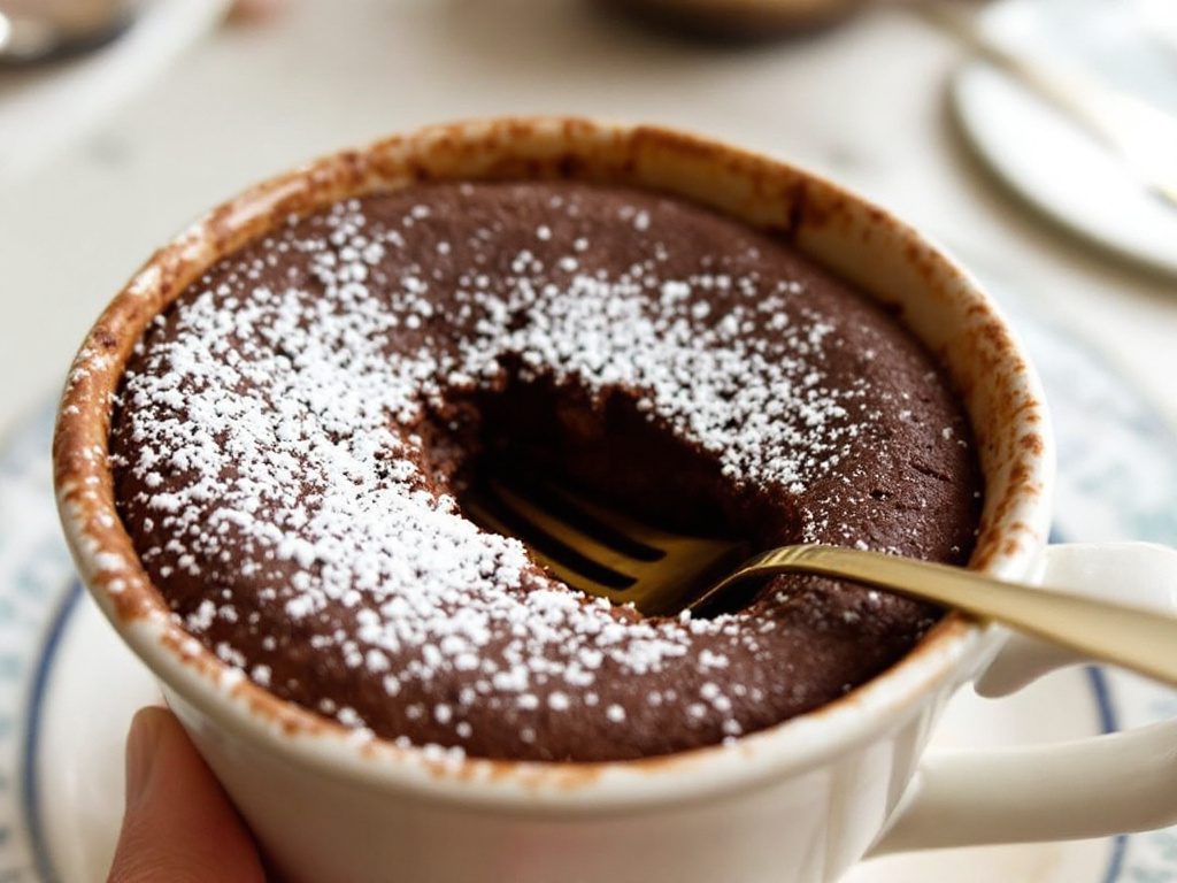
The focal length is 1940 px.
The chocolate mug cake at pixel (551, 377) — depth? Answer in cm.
19.9
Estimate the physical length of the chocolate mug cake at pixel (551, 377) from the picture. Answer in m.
0.084
